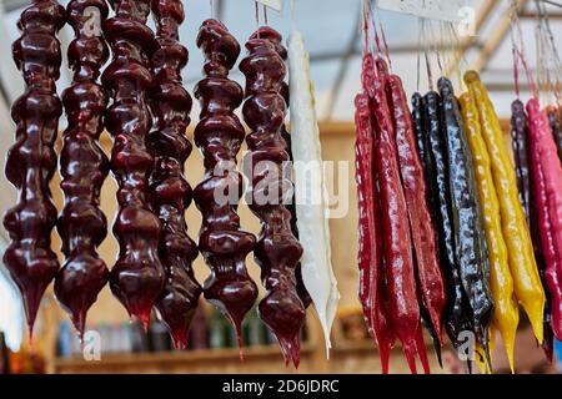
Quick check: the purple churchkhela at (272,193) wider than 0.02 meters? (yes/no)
Yes.
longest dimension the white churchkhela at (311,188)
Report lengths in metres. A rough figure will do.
0.26 meters.
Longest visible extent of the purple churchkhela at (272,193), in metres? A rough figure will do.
0.25 meters.
